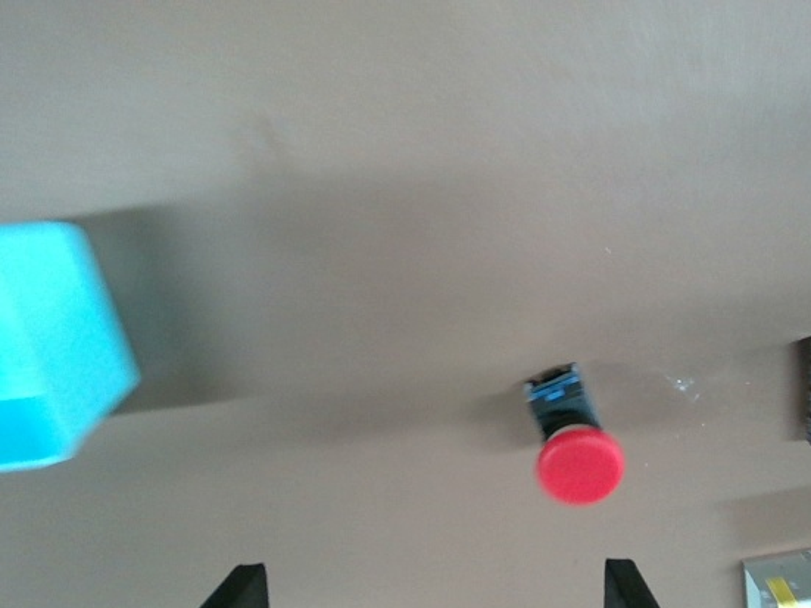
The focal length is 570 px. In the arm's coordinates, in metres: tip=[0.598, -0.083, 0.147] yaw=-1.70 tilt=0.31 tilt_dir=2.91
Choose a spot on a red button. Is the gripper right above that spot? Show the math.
Red button: at (580, 464)
Spot straight below the gripper: (464, 364)
Error right in the picture ≈ 0.054 m
Error up in the picture ≈ -0.017 m
Picture right, in the arm's axes = (cos(yaw), sin(yaw)) = (cos(-1.70), sin(-1.70)) = (-0.129, -0.992)
Picture up, in the arm's axes = (-sin(yaw), cos(yaw)) = (0.992, -0.129)
Move = error right * picture right + error up * picture up = 0.054 * (-0.129, -0.992) + (-0.017) * (0.992, -0.129) = (-0.024, -0.051) m
Target = tip + move = (0.598, -0.083) + (-0.024, -0.051) = (0.574, -0.134) m
Distance to move = sqrt((-0.024)^2 + (-0.051)^2) = 0.056 m
Lined up (within 0.02 m)? 0.056 >= 0.02, so no
